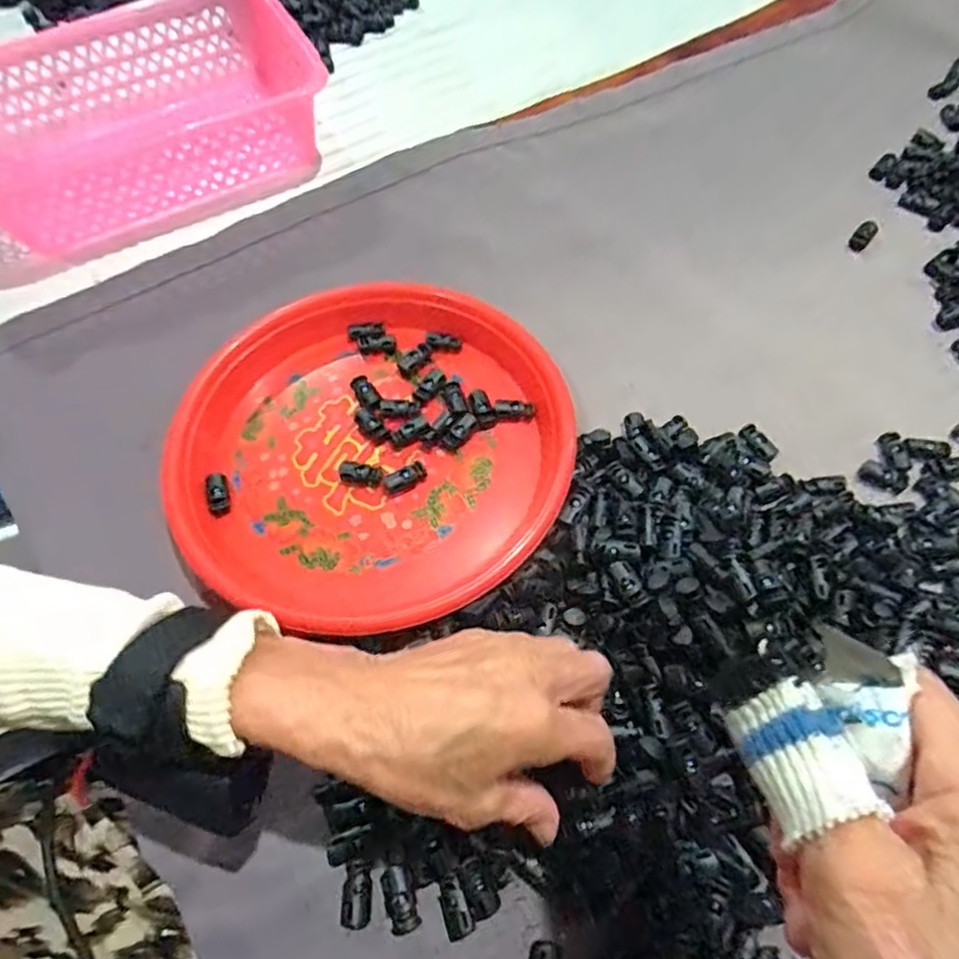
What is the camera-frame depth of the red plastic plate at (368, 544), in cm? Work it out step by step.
Edges: (162, 454), (577, 454)
Real size parallel to the image plane ≈ 27.2 cm
Apparent size = 577 - 162 = 415 px
Focal length ≈ 650 px
Depth = focal length × real size / apparent size = 650 × 27.2 / 415 = 42.6 cm
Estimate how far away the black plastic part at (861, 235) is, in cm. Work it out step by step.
Edges: (875, 222), (850, 251)
Real size parallel to the image plane ≈ 3.1 cm
Apparent size = √((875 - 850)² + (251 - 222)²) = 38 px
Depth = focal length × real size / apparent size = 650 × 3.1 / 38 = 53.0 cm
